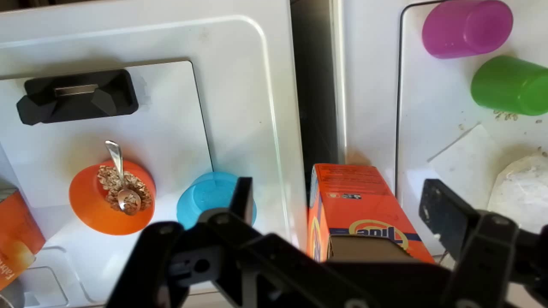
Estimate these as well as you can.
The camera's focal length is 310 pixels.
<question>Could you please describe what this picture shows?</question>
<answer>A black gripper reaches over white surfaces holding colourful cups, a bowl with a spoon in it, and a red-orange box.</answer>
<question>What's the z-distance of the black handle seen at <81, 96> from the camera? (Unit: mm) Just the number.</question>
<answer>431</answer>
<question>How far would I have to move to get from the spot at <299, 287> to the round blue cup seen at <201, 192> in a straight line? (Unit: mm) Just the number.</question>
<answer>455</answer>
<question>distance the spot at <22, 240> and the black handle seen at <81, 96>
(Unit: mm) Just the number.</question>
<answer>257</answer>
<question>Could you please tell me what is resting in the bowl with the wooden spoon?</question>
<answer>The spoon is metal; it rests in oat-like flakes.</answer>
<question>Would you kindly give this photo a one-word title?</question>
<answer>Breakfast</answer>
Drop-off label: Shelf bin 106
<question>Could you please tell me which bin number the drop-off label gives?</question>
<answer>Bin 106</answer>
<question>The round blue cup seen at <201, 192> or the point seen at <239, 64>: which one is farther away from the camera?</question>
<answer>round blue cup</answer>
